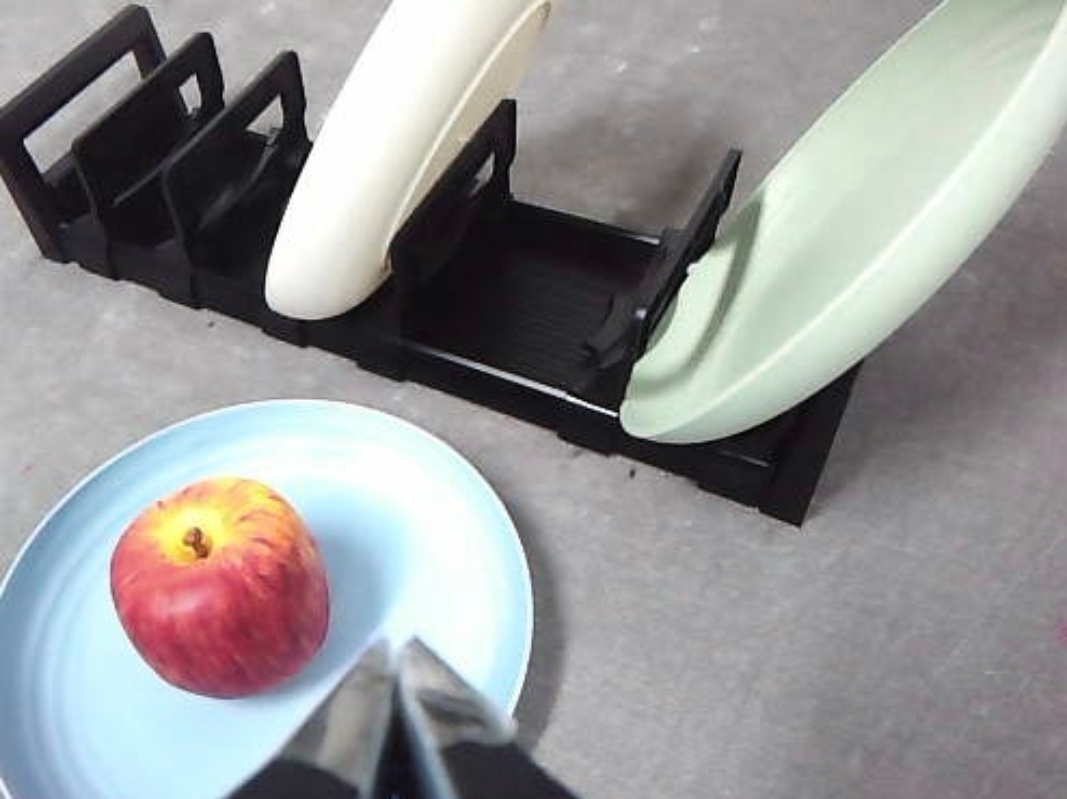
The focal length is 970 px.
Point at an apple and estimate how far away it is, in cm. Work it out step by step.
Position in the image: (219, 579)
Opposite edges: (174, 495), (269, 684)
Span in the image = √((269 − 174)² + (684 − 495)²) = 212 px
Real span ≈ 7.1 cm
Distance = focal length × real span / span in the image = 970 × 7.1 / 212 = 32.5 cm
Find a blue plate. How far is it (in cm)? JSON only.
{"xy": [109, 759], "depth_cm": 34.3}
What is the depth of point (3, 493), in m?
0.427
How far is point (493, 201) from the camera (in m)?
0.467
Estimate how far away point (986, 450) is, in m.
0.382
